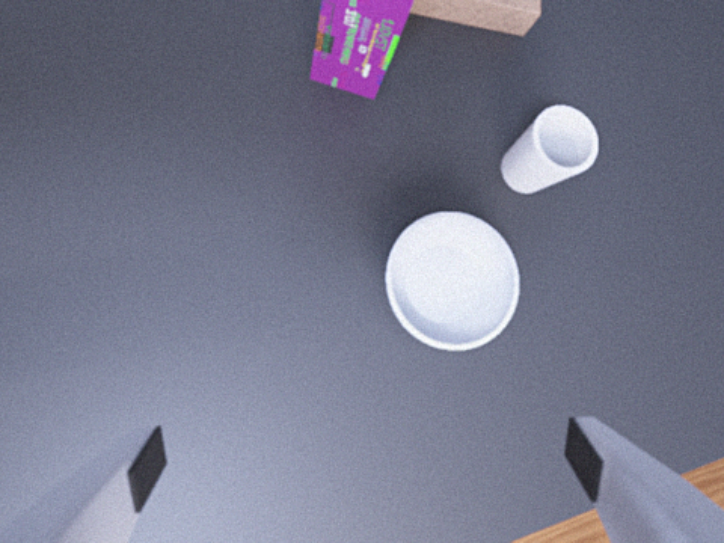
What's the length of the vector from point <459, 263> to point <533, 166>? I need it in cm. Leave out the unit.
8.7
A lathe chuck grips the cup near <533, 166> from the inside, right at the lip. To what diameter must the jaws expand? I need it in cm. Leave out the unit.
4.2
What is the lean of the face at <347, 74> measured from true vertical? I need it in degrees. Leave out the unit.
0
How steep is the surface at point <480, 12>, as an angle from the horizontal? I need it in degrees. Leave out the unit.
90
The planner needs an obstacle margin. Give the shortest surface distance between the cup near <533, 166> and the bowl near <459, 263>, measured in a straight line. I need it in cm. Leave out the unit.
5.1
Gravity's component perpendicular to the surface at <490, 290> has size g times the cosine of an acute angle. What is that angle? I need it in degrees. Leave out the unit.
39
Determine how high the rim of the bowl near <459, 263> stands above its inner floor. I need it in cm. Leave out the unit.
2.3
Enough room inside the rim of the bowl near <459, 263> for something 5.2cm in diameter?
Yes
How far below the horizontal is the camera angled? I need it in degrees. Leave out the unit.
77
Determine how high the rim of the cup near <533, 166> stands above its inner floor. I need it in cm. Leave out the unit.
5.3
